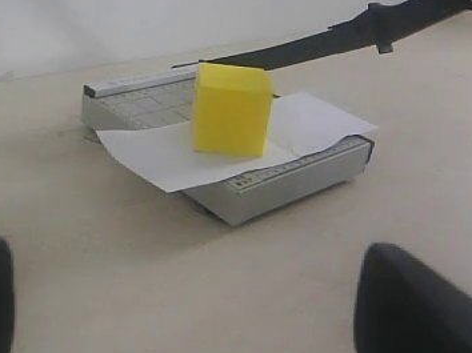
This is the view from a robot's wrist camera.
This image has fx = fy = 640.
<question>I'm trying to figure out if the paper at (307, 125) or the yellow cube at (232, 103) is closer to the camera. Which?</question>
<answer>Pretty sure it's the yellow cube.</answer>
